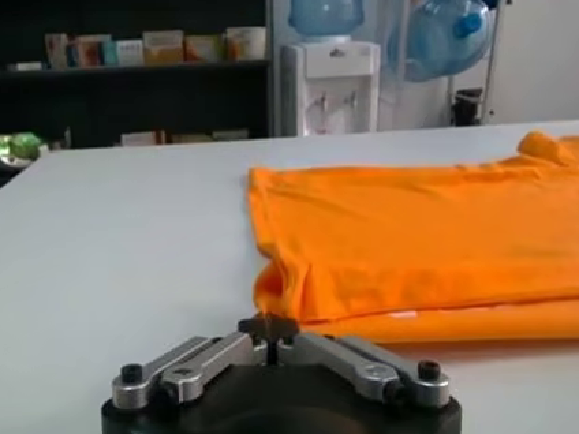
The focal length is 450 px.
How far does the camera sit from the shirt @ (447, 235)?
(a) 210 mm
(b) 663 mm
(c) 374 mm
(c) 374 mm
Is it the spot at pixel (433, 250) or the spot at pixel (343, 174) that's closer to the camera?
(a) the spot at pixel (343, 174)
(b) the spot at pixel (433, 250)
(b) the spot at pixel (433, 250)
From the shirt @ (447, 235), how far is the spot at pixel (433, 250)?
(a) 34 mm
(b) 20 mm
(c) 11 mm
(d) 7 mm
(a) 34 mm
